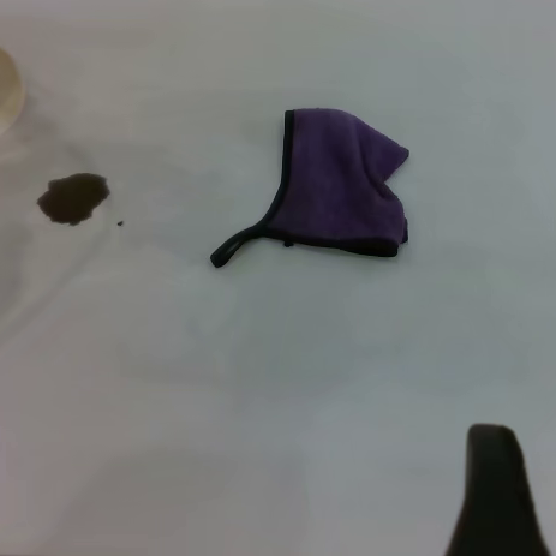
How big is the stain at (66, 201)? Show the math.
Real size ≈ 5.2 cm
Opposite edges: (41, 208), (108, 190)
Size in the image = √((108 − 41)² + (208 − 190)²) = 69 px
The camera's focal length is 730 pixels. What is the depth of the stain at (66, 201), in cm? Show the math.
Distance from the camera = focal length × real size / size in the image = 730 × 5.2 / 69 = 55.0 cm
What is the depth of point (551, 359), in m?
0.511
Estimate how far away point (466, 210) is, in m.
0.578
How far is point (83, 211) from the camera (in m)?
0.577
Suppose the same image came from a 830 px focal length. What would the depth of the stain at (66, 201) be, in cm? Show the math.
Distance from the camera = focal length × real size / size in the image = 830 × 5.2 / 69 = 62.6 cm
